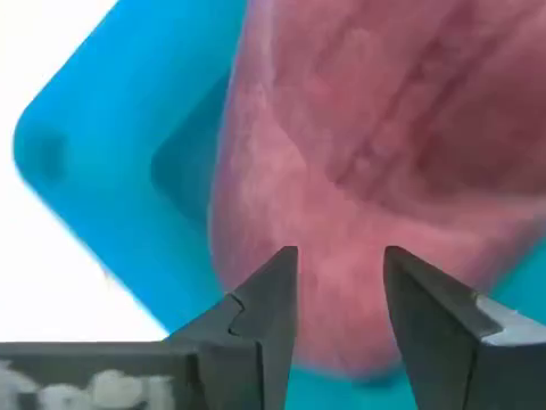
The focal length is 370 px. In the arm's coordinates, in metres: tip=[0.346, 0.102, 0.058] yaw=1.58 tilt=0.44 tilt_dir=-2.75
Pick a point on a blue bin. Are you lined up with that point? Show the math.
Blue bin: pixel (137, 120)
Where the gripper would land: (358, 254)
Gap right in the image ~ -0.109 m
Gap up in the image ~ 0.064 m
Image right, in the arm's axes = (cos(yaw), sin(yaw)) = (cos(1.58), sin(1.58)) = (-0.009, 1.000)
Image up, in the arm's axes = (-sin(yaw), cos(yaw)) = (-1.000, -0.009)
Move = gap right * image right + gap up * image up = -0.109 * (-0.009, 1.000) + 0.064 * (-1.000, -0.009) = (-0.063, -0.110) m
Target = tip + move = (0.346, 0.102) + (-0.063, -0.110) = (0.283, -0.008) m
Distance to move = sqrt((-0.063)**2 + (-0.110)**2) = 0.127 m
Lined up (within 0.02 m)? 0.127 >= 0.02, so no
